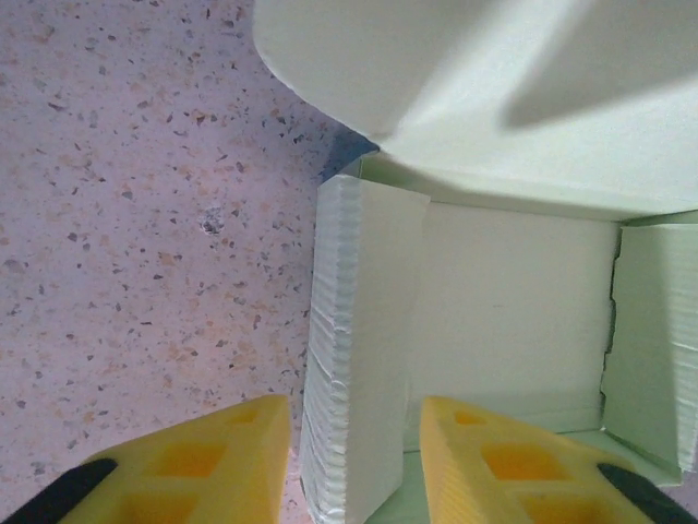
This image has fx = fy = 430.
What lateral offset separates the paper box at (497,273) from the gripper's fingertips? Right by 5.9 cm.
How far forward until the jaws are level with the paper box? Roughly 8.9 cm.
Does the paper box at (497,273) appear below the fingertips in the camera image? No.
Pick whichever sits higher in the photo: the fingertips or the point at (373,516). The fingertips.
